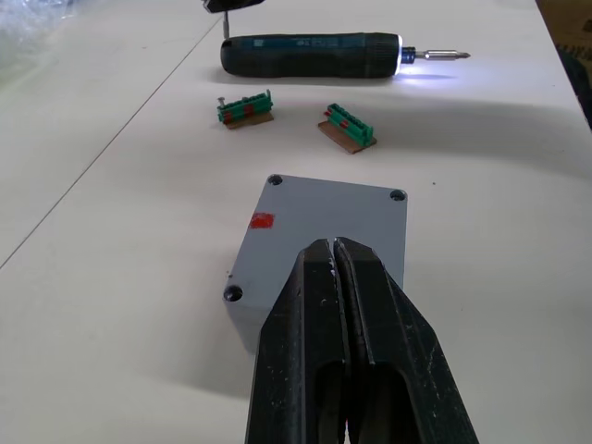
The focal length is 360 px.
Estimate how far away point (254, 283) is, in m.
0.148
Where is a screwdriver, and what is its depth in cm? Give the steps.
Pixel: (361, 55)
Opposite edges: (221, 55), (469, 55)
Span in the image = 469 - 221 = 248 px
True span ≈ 24.0 cm
Distance = focal length * true span / span in the image = 360 * 24.0 / 248 = 34.8 cm
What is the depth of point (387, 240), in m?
0.161
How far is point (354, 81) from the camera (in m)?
0.351
